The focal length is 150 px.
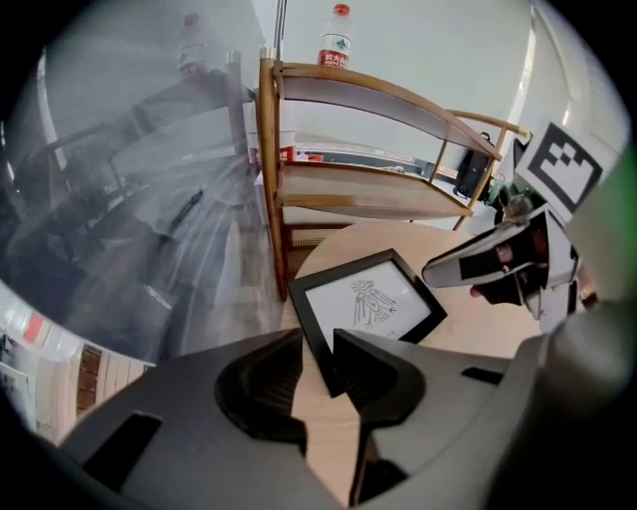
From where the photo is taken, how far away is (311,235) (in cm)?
72.6

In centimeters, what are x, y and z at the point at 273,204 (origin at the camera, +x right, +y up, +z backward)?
(-9.6, 10.5, -29.9)

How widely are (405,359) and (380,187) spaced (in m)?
0.514

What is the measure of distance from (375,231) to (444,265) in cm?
14.2

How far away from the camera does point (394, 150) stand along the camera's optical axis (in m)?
0.658

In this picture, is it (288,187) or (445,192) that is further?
(445,192)

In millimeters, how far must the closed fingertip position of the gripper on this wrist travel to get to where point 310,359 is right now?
52

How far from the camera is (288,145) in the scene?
44.9cm

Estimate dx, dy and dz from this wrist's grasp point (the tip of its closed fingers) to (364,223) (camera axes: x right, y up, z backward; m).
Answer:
(0.073, 0.109, -0.147)

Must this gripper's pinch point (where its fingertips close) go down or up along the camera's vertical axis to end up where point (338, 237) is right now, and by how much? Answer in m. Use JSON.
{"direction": "up", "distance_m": 0.080}

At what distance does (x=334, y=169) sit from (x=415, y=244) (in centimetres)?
40.5

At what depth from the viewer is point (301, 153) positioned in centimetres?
63.7

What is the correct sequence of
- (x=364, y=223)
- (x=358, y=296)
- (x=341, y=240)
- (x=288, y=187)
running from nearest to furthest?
(x=358, y=296) < (x=341, y=240) < (x=364, y=223) < (x=288, y=187)

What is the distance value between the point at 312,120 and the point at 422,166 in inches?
30.53

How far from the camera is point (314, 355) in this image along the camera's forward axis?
0.415ft

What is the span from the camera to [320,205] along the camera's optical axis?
12.88 inches

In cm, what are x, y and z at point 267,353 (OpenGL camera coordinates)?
(-2.4, -4.6, -6.1)

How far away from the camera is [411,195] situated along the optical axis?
45.4cm

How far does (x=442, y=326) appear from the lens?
0.136 m

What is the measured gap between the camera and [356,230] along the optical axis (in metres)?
0.243

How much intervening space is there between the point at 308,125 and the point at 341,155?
0.275 m

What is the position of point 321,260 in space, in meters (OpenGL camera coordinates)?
(0.004, -0.007, -0.196)

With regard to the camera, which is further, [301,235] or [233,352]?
[301,235]

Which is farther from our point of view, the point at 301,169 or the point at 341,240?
the point at 301,169

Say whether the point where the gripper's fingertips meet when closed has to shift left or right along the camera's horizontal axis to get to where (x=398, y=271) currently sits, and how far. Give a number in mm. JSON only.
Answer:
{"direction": "right", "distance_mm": 92}

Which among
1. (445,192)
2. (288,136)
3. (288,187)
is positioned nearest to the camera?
(288,187)

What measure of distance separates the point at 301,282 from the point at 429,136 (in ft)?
3.405
